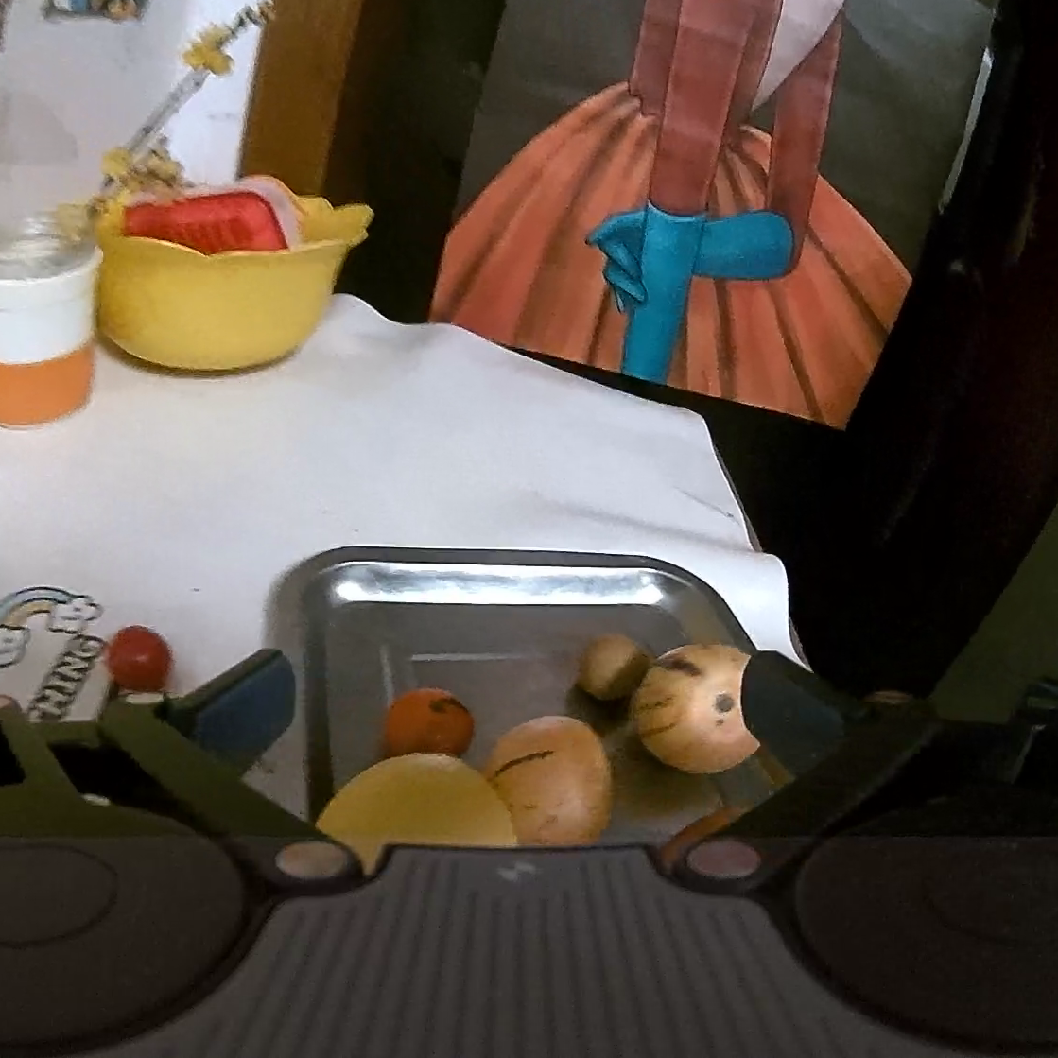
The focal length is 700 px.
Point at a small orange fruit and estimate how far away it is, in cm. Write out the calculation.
Position in the image: (424, 720)
Opposite edges: (384, 723), (473, 721)
Apparent span = sqrt((473 - 384)**2 + (723 - 721)**2) = 89 px
True span ~ 3.0 cm
Depth = focal length * true span / apparent span = 700 * 3.0 / 89 = 23.6 cm
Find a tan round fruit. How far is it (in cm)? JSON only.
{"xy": [687, 703], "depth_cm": 23.6}
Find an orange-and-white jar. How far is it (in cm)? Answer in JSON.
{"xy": [30, 276], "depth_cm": 28.1}
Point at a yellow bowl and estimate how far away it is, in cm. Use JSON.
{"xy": [178, 306], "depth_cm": 36.8}
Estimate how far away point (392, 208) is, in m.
0.745
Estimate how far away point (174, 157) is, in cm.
50.4
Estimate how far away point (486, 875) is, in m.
0.056
